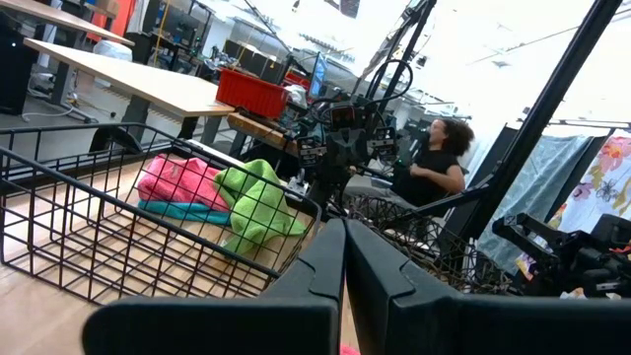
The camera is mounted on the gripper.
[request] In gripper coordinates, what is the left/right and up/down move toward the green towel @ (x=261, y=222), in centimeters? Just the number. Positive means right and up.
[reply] [-9.7, -17.0]
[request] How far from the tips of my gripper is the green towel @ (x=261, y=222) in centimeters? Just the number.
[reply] 39.1
